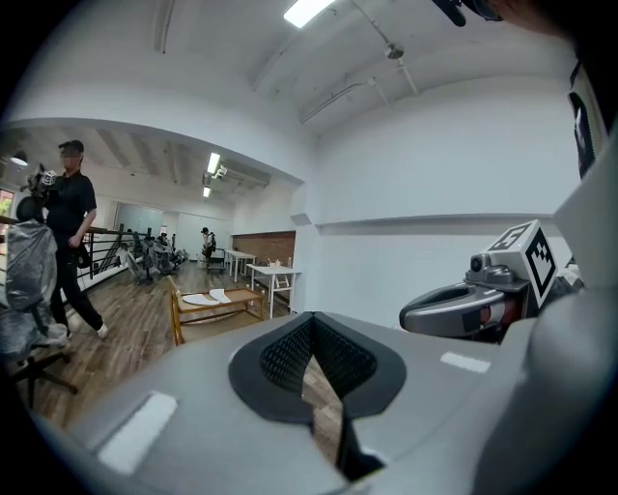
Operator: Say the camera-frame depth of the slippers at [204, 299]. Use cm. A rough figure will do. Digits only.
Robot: 83
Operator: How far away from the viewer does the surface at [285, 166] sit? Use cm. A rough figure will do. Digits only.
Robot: 189
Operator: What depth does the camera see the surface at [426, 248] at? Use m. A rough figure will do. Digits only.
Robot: 1.19
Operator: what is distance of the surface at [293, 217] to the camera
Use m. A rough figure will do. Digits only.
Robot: 2.29
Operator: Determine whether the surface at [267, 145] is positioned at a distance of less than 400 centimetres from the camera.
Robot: yep
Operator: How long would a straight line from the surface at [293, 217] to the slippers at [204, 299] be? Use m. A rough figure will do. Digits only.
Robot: 1.72
